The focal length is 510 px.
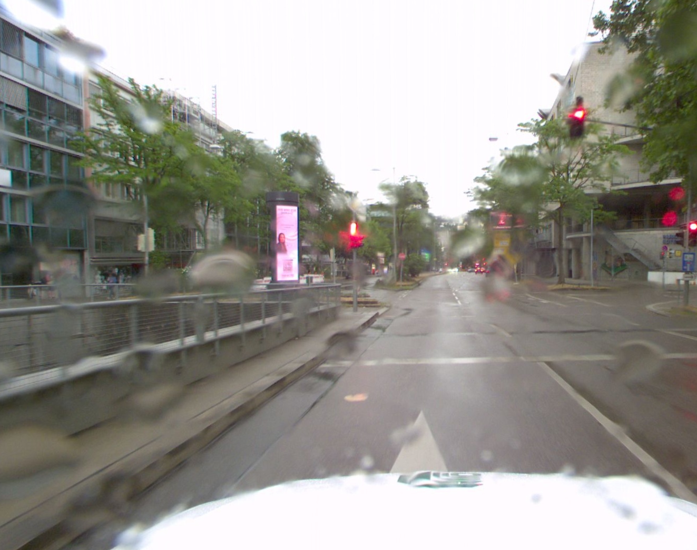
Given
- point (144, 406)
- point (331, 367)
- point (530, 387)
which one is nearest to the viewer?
point (144, 406)

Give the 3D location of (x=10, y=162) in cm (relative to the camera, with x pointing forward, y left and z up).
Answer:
(3277, 1869, 631)

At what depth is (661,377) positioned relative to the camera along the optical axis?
6.48m

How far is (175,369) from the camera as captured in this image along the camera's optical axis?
6716 millimetres

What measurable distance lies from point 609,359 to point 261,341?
615 cm

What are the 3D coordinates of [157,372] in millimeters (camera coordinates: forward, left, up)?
(6252, 2094, -1097)

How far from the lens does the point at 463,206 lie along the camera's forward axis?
4659cm

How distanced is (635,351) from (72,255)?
3659 cm

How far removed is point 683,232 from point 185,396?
1777 inches

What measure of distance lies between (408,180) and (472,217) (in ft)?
25.9

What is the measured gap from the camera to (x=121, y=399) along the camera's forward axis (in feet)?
18.6

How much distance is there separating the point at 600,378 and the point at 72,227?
122 ft

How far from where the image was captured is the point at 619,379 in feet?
21.2

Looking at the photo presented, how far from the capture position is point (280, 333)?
10725mm

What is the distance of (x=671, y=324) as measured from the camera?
41.5ft

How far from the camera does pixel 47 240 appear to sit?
1356 inches

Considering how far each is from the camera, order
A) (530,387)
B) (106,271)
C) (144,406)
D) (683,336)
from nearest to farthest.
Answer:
(144,406), (530,387), (683,336), (106,271)

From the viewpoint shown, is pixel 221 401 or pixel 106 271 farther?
pixel 106 271

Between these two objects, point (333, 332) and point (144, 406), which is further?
point (333, 332)

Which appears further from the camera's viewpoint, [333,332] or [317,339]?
[333,332]

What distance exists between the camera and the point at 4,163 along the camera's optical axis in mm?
31396

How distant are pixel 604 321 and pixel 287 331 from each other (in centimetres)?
916

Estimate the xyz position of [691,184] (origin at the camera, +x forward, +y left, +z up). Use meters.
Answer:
(17.40, -12.95, 3.39)
